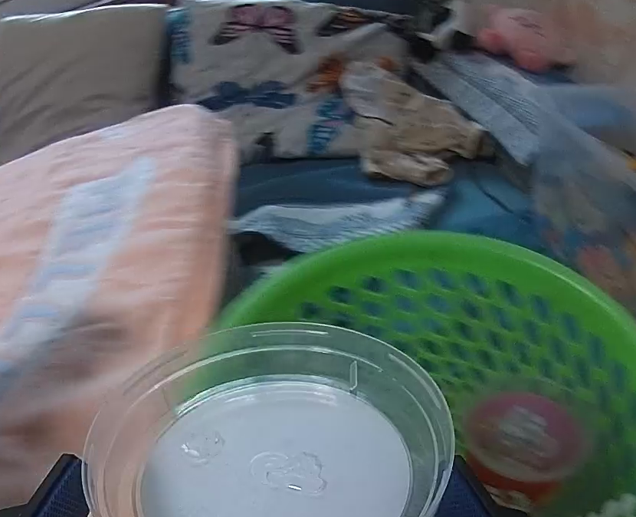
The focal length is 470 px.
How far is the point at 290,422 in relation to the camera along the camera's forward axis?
124mm

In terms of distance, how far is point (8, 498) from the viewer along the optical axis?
0.180m

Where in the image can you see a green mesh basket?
[603, 328]

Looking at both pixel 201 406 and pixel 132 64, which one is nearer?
pixel 201 406

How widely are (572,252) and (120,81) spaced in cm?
105.4

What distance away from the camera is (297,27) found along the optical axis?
1.077 meters

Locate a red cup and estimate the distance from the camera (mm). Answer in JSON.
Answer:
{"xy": [522, 447], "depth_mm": 262}

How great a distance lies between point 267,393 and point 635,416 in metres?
0.224

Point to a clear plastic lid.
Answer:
(270, 474)

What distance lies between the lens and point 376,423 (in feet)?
0.400

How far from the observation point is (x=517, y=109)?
2.752 feet

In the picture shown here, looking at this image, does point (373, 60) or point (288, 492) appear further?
point (373, 60)

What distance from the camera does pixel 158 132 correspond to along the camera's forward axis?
0.507 m

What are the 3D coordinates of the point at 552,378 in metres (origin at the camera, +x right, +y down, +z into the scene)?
(0.162, 0.075, 0.288)

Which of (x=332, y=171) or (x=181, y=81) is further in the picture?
(x=181, y=81)

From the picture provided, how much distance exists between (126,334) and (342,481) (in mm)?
196

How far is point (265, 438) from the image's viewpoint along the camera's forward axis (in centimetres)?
12.0

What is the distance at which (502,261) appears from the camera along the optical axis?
0.285 meters

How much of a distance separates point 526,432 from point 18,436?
12.17 inches

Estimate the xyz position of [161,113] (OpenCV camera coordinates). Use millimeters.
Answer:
(-189, -187, 551)
